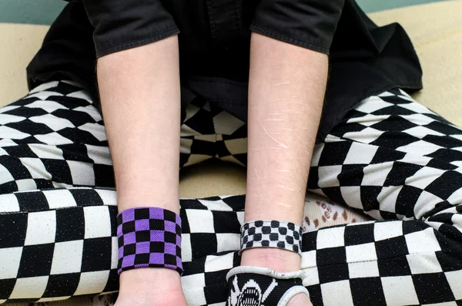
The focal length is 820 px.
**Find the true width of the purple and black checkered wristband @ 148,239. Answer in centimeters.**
5.9 centimeters.

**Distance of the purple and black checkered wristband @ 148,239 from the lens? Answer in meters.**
0.781 meters.

